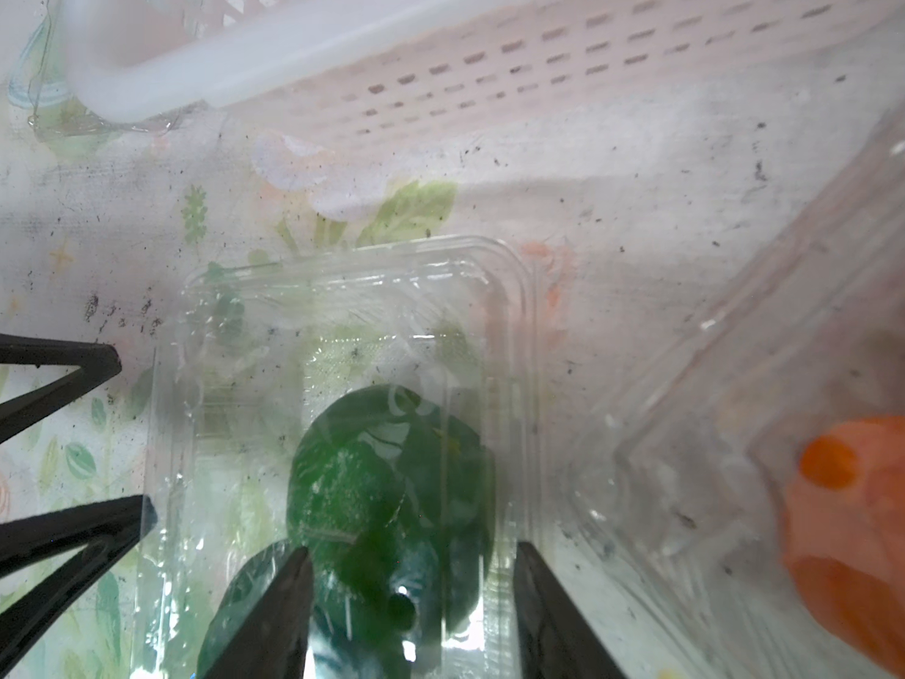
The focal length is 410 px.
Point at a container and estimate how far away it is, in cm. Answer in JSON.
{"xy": [365, 48], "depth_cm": 9.1}
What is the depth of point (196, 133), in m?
0.256
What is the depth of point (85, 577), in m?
0.138
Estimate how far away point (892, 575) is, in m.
0.085
